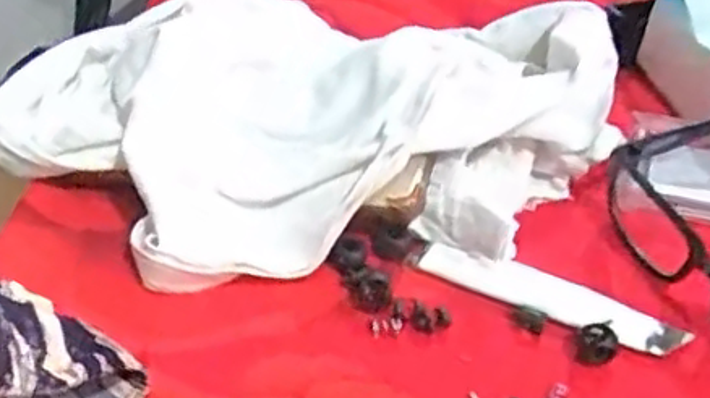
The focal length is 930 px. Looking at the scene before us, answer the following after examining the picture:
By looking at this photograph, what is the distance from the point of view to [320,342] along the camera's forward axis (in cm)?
35.6

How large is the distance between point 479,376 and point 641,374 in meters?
0.061

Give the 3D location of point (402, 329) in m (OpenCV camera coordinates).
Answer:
(0.018, 0.050, 0.361)

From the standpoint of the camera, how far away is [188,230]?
360mm

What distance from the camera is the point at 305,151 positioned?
1.286ft

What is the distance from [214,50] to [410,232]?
13.0 centimetres

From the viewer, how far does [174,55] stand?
1.391ft

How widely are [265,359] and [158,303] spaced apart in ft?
0.173

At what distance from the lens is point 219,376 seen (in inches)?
13.28

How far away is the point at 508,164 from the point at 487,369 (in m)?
0.110

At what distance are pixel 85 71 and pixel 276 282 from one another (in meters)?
0.158

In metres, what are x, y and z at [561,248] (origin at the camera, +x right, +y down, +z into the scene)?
(0.092, 0.022, 0.419)

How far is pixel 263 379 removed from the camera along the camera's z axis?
1.111 ft

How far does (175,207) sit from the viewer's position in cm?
36.5

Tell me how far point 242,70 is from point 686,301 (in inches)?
8.50

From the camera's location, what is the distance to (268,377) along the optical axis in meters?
0.339

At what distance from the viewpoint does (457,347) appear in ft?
1.180

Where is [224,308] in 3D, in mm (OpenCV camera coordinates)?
(-52, 43, 364)
